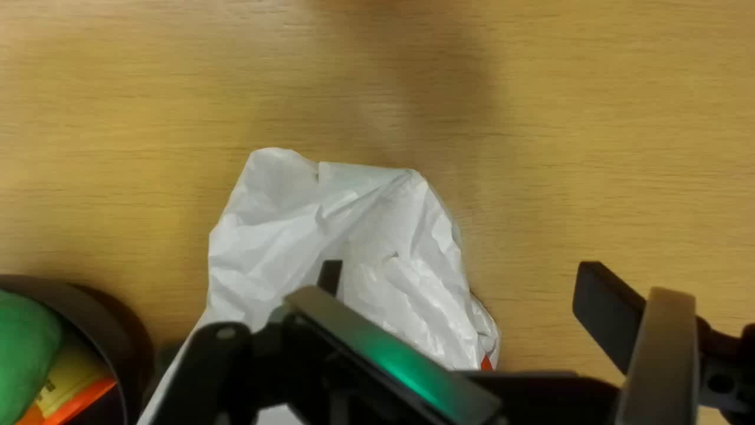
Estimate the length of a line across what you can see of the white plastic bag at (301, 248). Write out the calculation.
Actual size ≈ 14.8 cm
Edges: (210, 234), (463, 274)
Size in the image = √((463 − 210)² + (274 − 234)²) = 256 px
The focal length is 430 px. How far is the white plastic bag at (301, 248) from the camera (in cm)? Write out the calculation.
Distance from the camera = focal length × actual size / size in the image = 430 × 14.8 / 256 = 24.9 cm
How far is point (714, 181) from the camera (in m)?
0.314
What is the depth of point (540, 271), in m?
0.324
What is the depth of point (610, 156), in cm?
30.9
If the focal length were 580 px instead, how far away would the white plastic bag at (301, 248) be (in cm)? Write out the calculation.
Distance from the camera = focal length × actual size / size in the image = 580 × 14.8 / 256 = 33.5 cm
